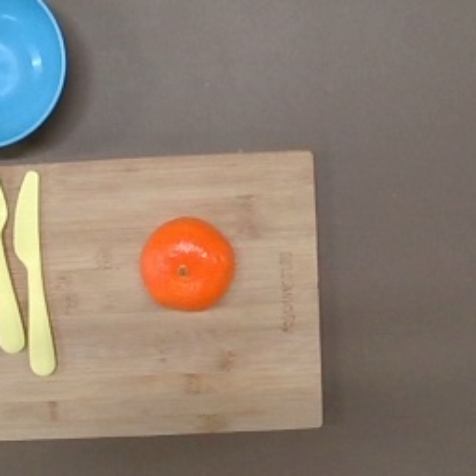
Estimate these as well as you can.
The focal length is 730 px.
Would the pale yellow knife @ (42, 353) have to move leftward in the picture to reach its centre?
Answer:
no
To crop away whatever lies beyond the pale yellow knife @ (42, 353), on the side opposite the orange @ (187, 258), which edge of the image would you trim, left or right?
Answer:
left
